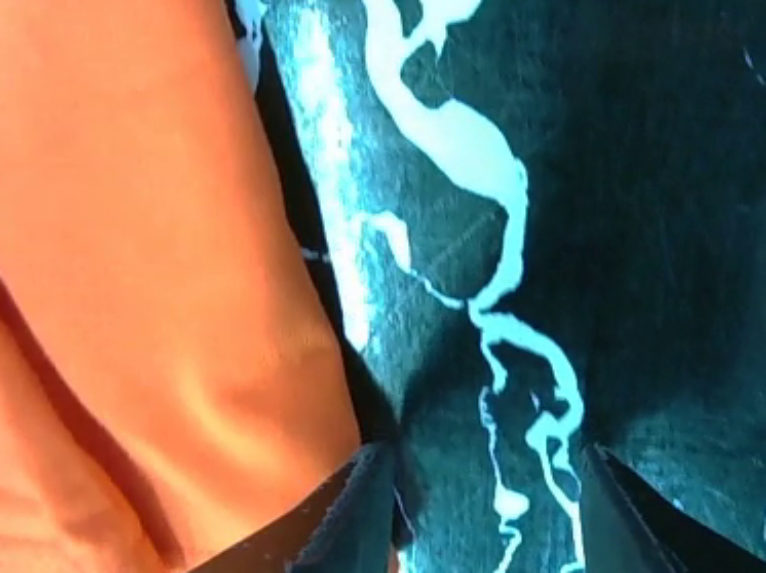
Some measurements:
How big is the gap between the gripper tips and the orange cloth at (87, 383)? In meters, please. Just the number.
0.073
